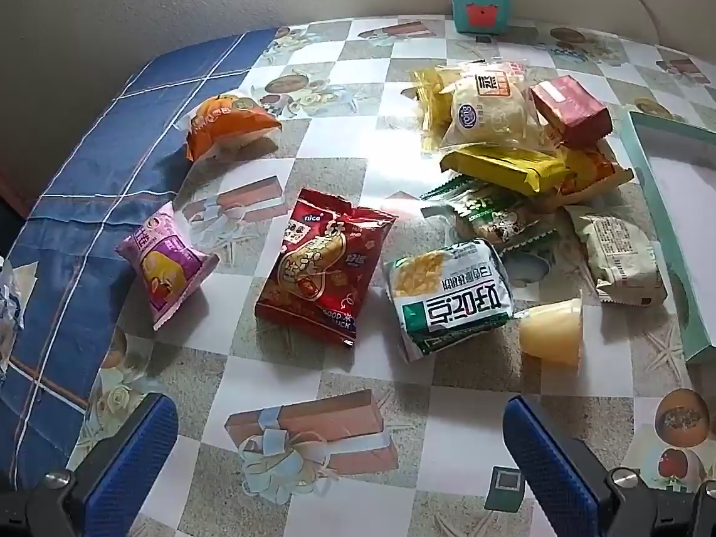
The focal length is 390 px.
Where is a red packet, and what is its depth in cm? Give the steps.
Location: (316, 284)
Endpoints: (302, 329), (346, 200)
Size in the image = √((346 - 302)² + (329 - 200)²) = 136 px
Real size ≈ 8.8 cm
Distance = focal length · real size / size in the image = 390 · 8.8 / 136 = 25.2 cm
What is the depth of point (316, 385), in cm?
22.9
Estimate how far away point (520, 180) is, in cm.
22.3
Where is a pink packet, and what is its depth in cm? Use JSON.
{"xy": [170, 267], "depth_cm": 25.3}
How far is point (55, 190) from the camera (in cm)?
42.1
